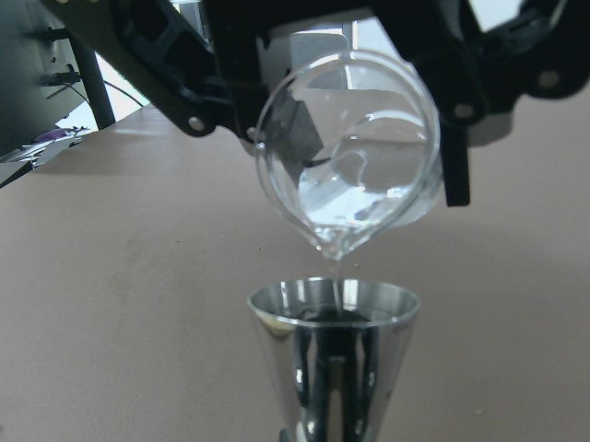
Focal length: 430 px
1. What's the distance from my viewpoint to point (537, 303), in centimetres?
Around 34.3 centimeters.
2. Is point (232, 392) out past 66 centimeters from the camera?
no
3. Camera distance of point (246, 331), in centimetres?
About 34.1 centimeters.
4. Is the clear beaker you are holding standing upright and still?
No, the clear beaker is tipped over, with liquid pouring from its spout.
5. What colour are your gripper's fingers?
My gripper's fingers are black.
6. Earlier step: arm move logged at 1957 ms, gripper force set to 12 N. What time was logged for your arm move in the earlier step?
The arm move was logged at 1957 ms.
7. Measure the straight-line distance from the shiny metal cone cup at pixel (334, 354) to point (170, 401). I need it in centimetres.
Roughly 22.5 centimeters.
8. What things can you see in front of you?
Gripper, clear beaker, liquid, metal cup, table.
